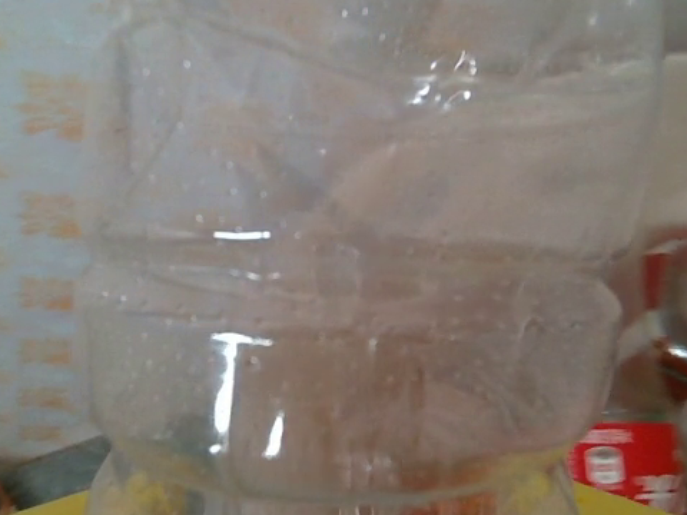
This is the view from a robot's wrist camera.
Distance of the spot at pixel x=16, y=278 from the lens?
about 0.431 m
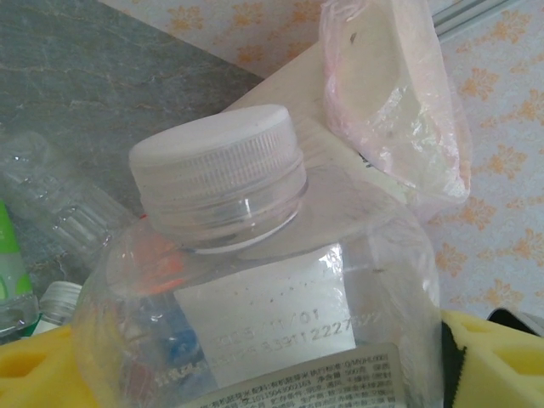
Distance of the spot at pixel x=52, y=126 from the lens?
about 0.339 m
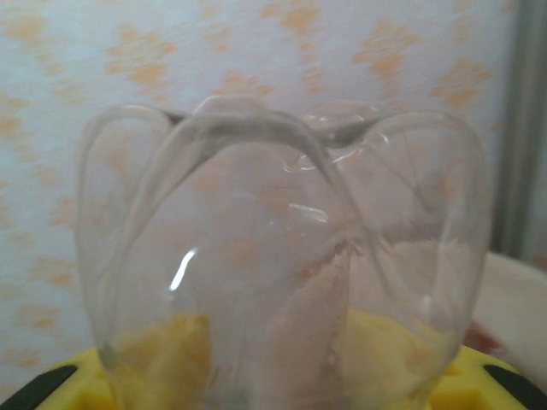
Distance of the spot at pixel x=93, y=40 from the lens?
about 0.276 m
